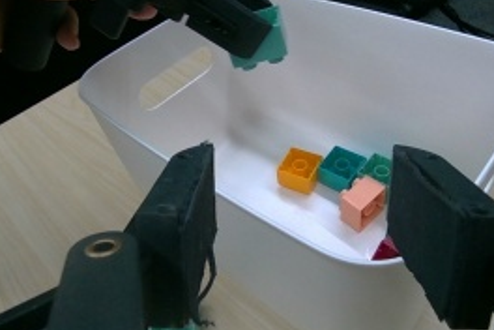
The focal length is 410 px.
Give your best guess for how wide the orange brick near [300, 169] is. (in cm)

3.4 cm.

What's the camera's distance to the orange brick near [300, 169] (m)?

0.361 m.

